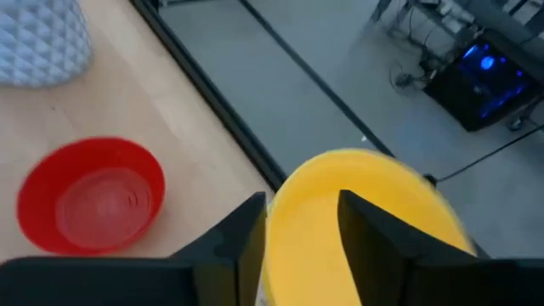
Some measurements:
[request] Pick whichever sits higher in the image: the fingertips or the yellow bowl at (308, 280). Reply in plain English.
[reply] In the image, the fingertips appear higher than the yellow bowl at (308, 280).
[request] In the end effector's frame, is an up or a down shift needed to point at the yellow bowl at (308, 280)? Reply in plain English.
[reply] You'd move down.
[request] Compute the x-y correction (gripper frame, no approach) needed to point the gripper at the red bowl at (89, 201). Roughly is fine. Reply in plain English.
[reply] You'd move 8 inches to the left and 4 inches down.
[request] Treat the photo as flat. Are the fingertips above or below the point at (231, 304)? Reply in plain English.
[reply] In the photo, the fingertips are above the point at (231, 304).
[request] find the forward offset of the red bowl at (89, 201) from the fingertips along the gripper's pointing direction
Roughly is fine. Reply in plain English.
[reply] Approximately 6 inches.
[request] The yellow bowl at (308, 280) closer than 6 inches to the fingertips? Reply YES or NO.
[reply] YES
